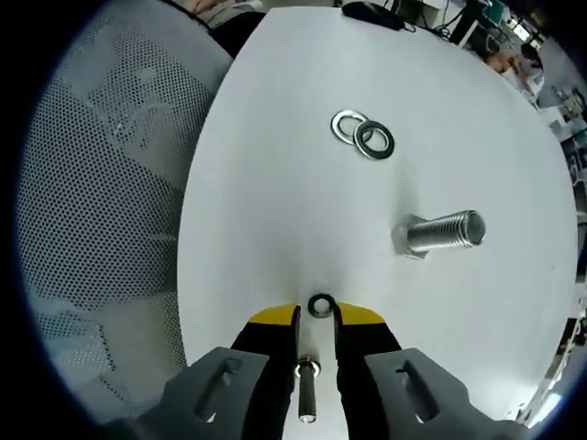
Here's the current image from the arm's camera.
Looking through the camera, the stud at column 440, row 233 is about 9cm away.
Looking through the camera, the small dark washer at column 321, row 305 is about 13cm away.
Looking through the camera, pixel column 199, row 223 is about 14cm away.
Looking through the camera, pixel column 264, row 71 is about 17cm away.
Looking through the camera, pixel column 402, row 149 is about 15cm away.
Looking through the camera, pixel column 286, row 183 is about 14cm away.
